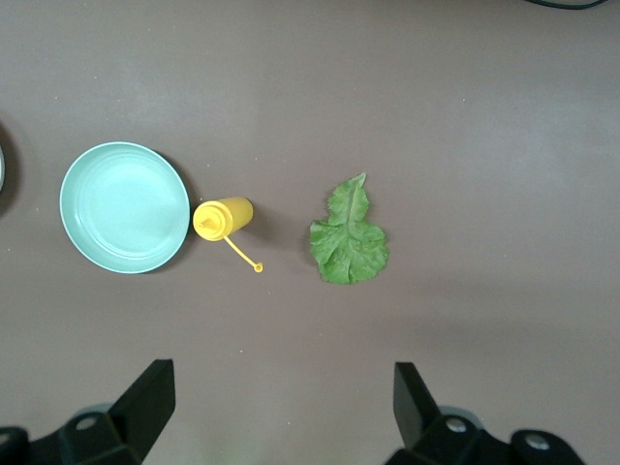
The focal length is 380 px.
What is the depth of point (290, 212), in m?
0.579
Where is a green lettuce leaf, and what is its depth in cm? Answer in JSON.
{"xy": [350, 251], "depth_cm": 57.5}
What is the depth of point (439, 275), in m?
0.587
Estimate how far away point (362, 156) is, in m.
0.561
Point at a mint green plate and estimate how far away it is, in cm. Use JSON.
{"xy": [123, 196], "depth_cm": 57.5}
